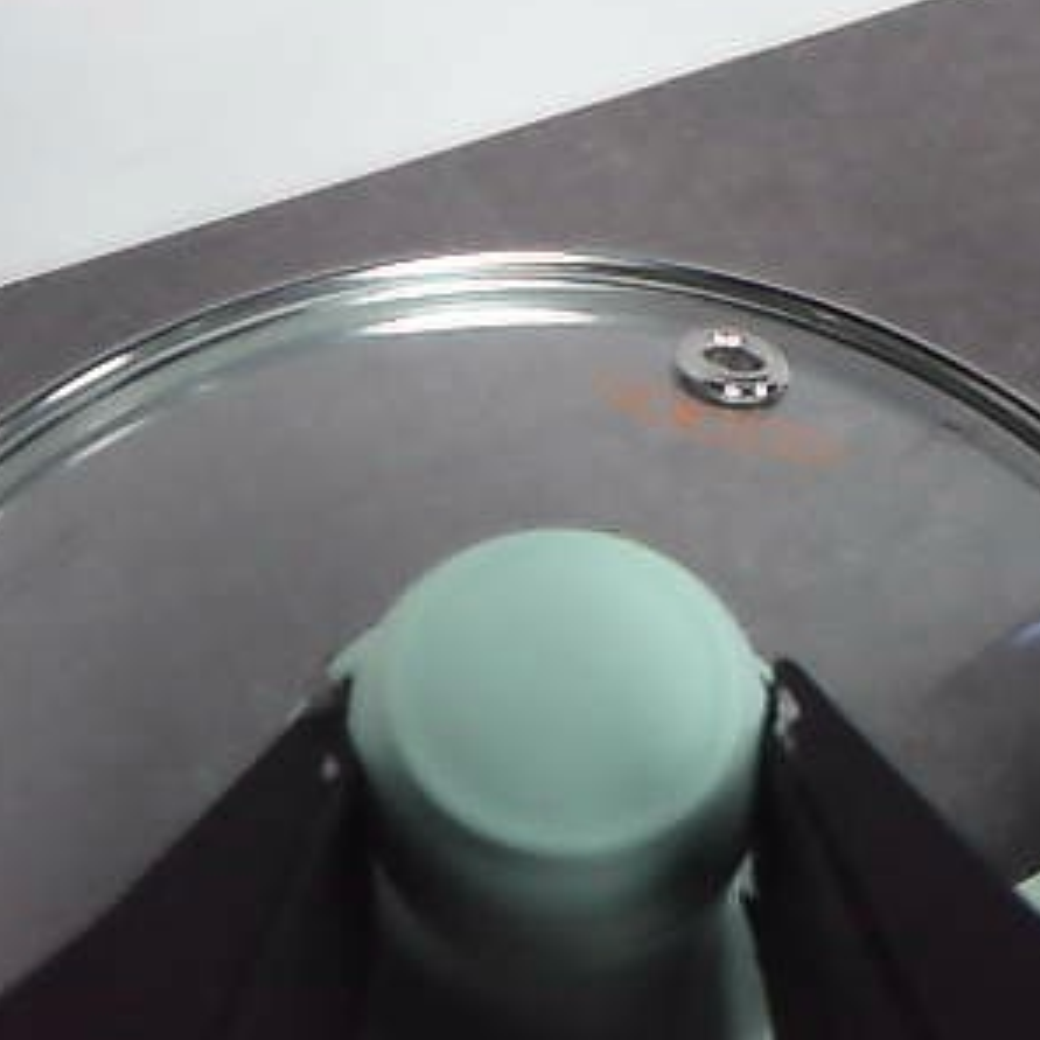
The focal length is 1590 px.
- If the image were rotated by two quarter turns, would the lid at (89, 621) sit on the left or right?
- right
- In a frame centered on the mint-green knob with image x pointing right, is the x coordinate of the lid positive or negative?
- negative
